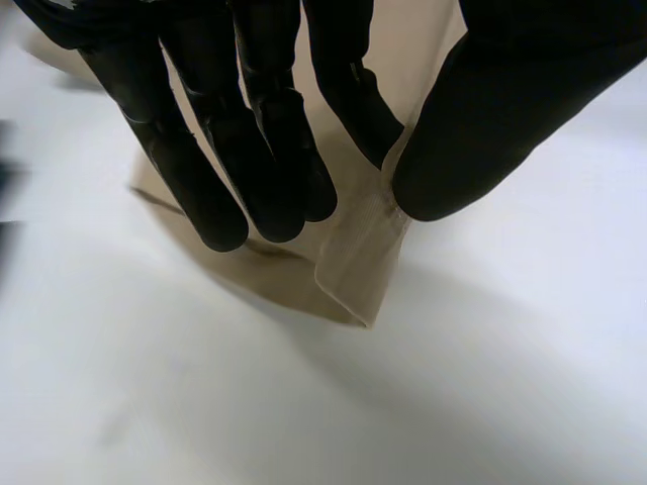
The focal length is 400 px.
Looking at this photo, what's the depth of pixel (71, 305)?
274mm

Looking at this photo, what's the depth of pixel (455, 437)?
190mm

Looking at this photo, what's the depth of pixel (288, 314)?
229mm

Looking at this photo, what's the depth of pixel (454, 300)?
215mm

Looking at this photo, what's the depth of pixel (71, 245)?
299mm

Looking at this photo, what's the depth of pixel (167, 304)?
249mm

